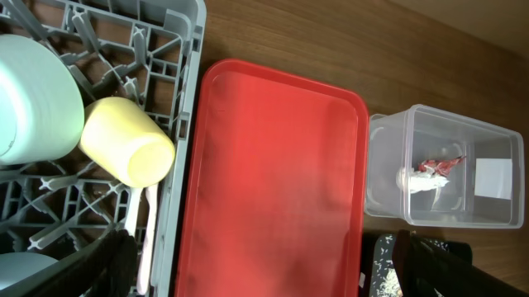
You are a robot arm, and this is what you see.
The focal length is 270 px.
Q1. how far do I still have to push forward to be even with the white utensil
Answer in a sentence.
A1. Looking down the gripper's axis, the fingertips are behind the white utensil by 16.5 centimeters.

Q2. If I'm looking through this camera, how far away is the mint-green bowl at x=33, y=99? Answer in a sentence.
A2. As far as I can tell, the mint-green bowl is 21.0 centimeters from the camera.

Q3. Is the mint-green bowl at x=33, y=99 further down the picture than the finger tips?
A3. No.

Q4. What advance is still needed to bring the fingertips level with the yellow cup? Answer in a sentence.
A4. Moving straight along its axis, the tool tip reaches the level of the yellow cup after 14.0 centimeters.

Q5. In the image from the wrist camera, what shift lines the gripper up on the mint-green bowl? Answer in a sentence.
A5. The horizontal and vertical correction to target the mint-green bowl is 18.3 centimeters to the left and 1.5 centimeters up.

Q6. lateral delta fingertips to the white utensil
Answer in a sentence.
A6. The lateral shift required before the jaws line up with the white utensil is 13.8 centimeters to the left.

